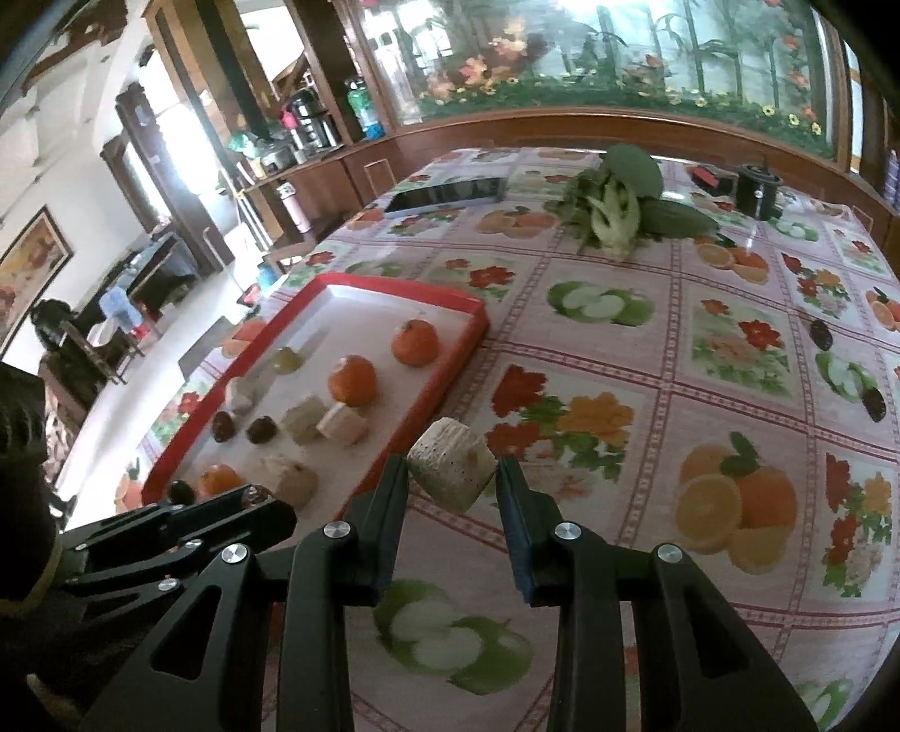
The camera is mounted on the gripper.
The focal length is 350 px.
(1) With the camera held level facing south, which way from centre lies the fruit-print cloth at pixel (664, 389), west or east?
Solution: west
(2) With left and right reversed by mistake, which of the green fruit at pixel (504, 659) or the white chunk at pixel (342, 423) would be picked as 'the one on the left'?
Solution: the green fruit
